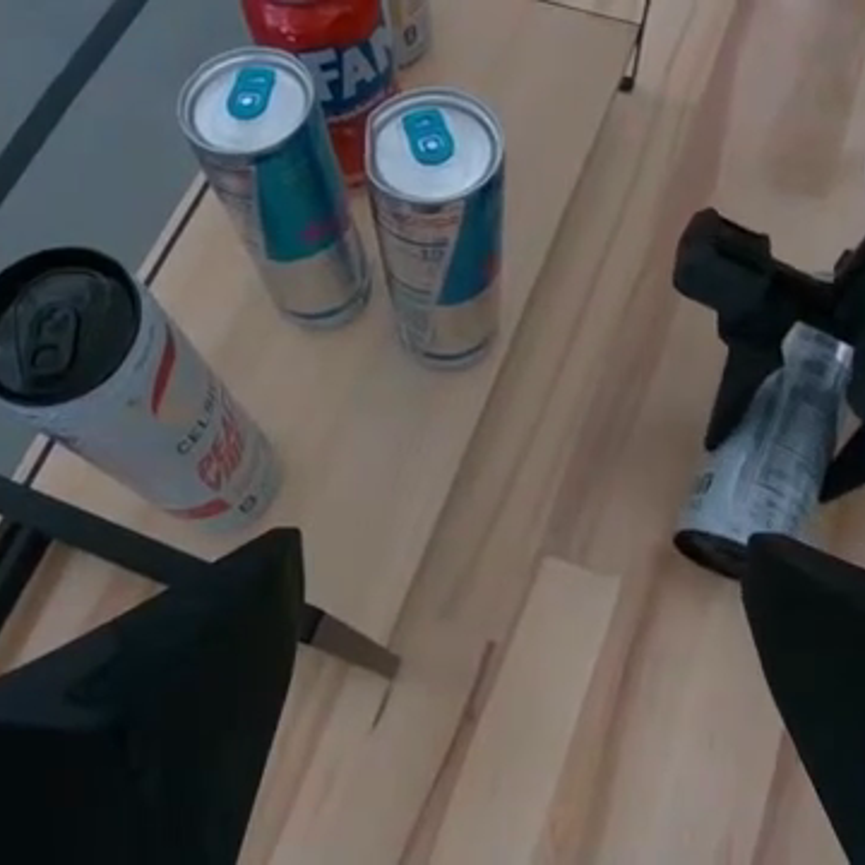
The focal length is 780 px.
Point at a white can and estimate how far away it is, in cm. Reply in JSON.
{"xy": [80, 352], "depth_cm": 23.2}
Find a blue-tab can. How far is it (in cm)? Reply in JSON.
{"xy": [253, 118], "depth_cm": 28.6}
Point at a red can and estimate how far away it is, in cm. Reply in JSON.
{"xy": [349, 39], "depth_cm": 34.2}
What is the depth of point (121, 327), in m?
0.233
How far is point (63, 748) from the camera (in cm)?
5.0
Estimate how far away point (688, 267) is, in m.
0.315
